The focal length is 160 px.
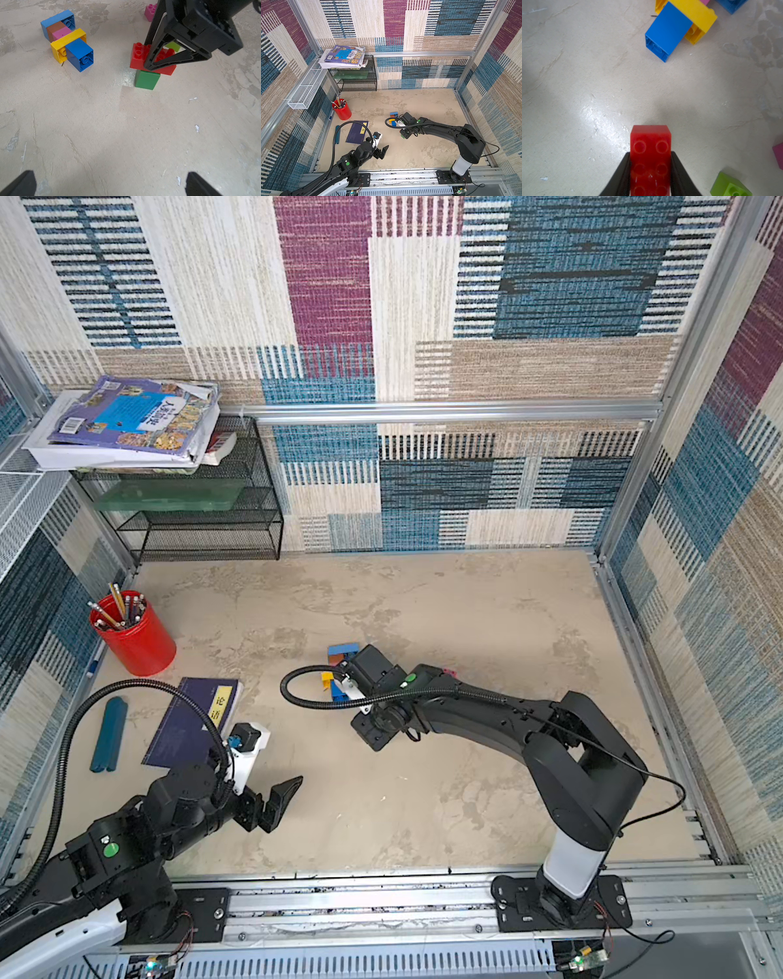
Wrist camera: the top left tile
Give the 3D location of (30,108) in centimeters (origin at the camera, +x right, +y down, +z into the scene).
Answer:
(-14.6, 1.5, 21.4)

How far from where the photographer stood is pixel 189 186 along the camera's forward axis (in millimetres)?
101

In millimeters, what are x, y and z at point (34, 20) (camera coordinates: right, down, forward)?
(-201, -151, 300)

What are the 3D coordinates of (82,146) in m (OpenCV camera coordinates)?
(-0.064, 0.059, 0.204)

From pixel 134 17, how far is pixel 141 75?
0.575ft

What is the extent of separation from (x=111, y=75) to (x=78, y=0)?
8.76 inches

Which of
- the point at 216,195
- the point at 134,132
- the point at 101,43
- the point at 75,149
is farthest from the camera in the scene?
the point at 101,43

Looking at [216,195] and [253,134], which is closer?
[216,195]

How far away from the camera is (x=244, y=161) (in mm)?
237

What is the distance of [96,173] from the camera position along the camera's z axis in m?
0.19

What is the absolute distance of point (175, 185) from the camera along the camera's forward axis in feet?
0.67

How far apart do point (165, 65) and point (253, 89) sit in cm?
19.4

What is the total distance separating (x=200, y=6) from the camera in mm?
145

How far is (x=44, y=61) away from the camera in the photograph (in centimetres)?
25.7

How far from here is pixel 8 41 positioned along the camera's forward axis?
0.26 meters

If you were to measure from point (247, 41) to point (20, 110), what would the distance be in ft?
1.56

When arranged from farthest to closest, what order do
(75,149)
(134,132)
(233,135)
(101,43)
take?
(101,43) > (233,135) > (134,132) > (75,149)

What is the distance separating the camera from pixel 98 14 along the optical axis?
0.34m

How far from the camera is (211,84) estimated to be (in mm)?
298

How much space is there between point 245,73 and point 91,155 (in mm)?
316

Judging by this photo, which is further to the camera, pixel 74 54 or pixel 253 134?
pixel 253 134

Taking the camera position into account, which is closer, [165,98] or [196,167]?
[196,167]

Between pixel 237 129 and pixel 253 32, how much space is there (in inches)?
10.74
